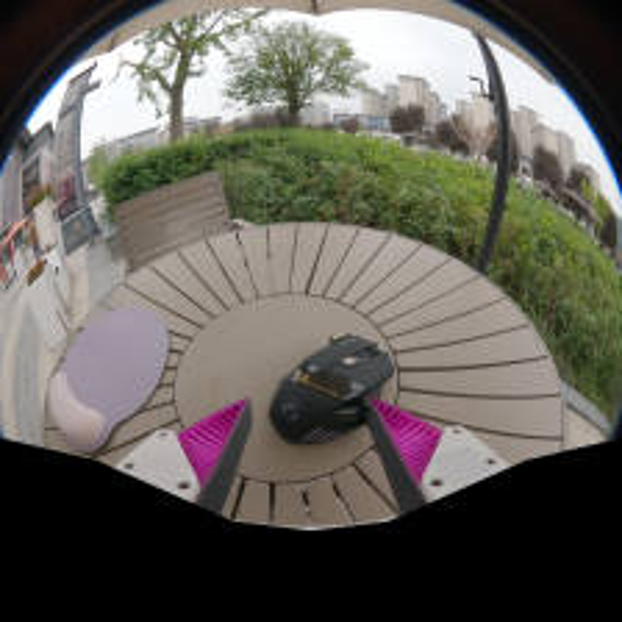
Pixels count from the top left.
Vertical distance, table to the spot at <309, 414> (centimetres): 3.4
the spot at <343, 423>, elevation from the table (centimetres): 3.0
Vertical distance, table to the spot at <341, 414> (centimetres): 4.0
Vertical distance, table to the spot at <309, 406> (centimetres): 3.7
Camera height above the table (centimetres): 21.3
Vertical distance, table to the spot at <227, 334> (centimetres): 0.0
